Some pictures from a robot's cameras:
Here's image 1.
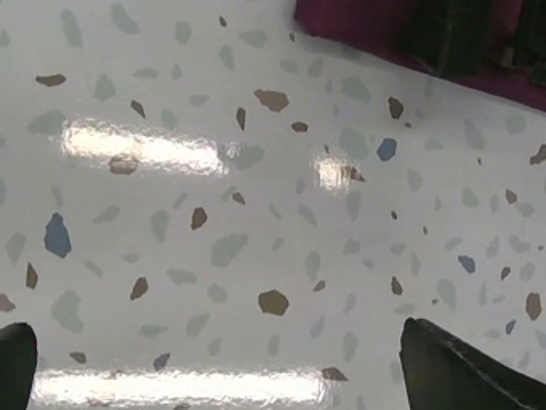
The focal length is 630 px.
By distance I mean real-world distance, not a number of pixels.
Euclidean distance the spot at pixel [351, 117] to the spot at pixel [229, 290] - 13cm
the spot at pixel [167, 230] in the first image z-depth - 33cm
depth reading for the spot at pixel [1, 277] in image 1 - 29cm
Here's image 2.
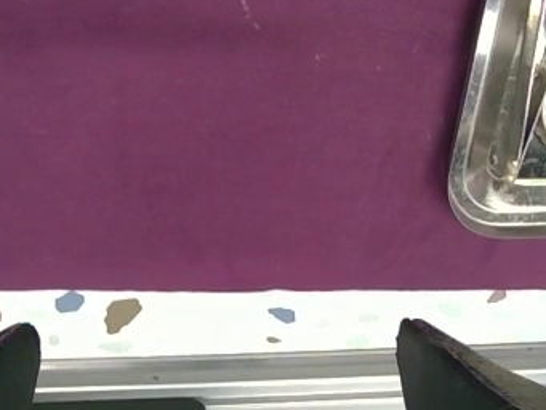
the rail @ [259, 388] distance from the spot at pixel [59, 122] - 18cm
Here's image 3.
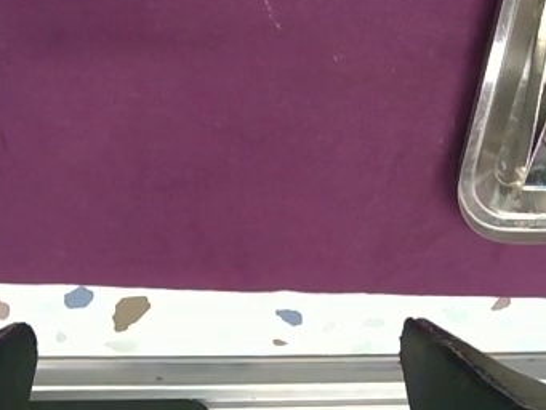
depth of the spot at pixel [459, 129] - 27cm
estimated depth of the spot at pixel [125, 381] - 33cm
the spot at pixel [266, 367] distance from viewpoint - 33cm
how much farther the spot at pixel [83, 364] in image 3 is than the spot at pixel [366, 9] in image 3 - 8cm
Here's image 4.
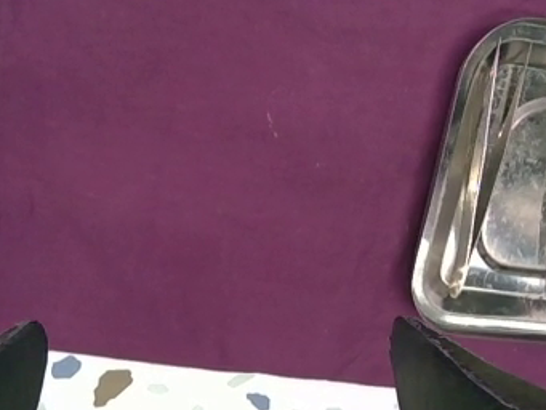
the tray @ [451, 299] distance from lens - 34cm
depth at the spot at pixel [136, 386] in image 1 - 32cm
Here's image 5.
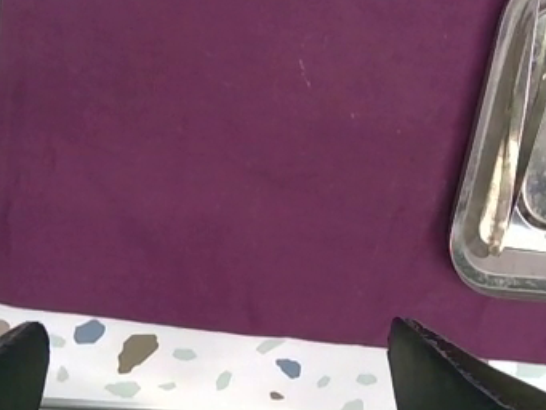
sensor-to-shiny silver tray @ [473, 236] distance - 32cm
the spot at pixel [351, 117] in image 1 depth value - 38cm
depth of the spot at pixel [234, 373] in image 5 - 32cm
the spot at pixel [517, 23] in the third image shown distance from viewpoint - 24cm
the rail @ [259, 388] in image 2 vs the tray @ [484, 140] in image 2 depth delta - 8cm
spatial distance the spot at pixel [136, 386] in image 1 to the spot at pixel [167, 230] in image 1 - 8cm
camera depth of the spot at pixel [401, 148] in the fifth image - 30cm
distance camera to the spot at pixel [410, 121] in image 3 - 26cm
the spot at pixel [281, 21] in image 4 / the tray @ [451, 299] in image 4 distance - 17cm
